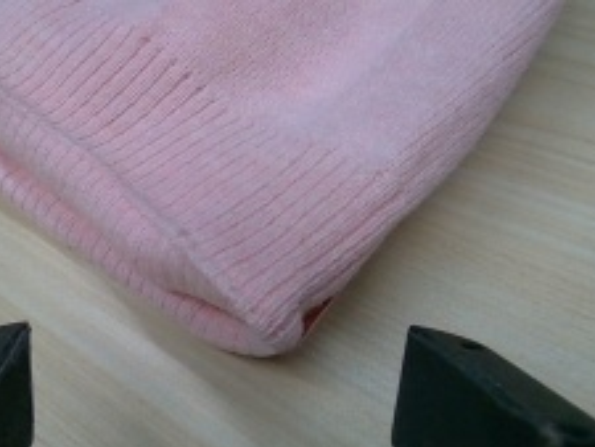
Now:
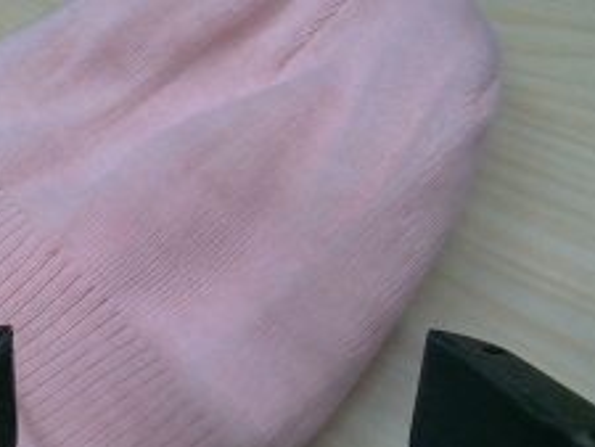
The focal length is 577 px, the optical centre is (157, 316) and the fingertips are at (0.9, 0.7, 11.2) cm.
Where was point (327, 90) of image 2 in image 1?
out of view
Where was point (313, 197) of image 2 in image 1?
out of view
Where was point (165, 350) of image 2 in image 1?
[270, 125]
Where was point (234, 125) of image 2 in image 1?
out of view
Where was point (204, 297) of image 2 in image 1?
[309, 79]
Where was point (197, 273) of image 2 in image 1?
[298, 57]
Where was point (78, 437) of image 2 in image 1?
[189, 197]
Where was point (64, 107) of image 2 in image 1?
out of view
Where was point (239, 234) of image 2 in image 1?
[341, 14]
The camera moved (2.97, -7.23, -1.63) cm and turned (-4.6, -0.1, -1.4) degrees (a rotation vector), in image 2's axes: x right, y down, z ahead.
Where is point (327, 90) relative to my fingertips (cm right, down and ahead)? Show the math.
In image 1: out of view, so can't triangulate
Depth by eye ≈ 18.1 cm
Right of the camera = (x − centre x) × depth / focal length = (327 − 157) × 18.1 / 577 = 5.3 cm
Down from the camera = (y − centre y) × depth / focal length = (90 − 316) × 18.1 / 577 = -7.1 cm
From the fingertips = (right, down, depth) − fingertips = (5.3, -7.1, 18.1) − (0.9, 0.7, 11.2) = (4.4, -7.8, 6.9) cm
Between the fingers? no
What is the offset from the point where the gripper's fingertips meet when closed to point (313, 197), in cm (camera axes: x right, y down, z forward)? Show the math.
In image 1: out of view, so can't triangulate
Depth by eye ≈ 16.9 cm
Right of the camera = (x − centre x) × depth / focal length = (313 − 157) × 16.9 / 577 = 4.6 cm
Down from the camera = (y − centre y) × depth / focal length = (197 − 316) × 16.9 / 577 = -3.5 cm
From the fingertips = (right, down, depth) − fingertips = (4.6, -3.5, 16.9) − (0.9, 0.7, 11.2) = (3.7, -4.2, 5.7) cm
Between the fingers? no
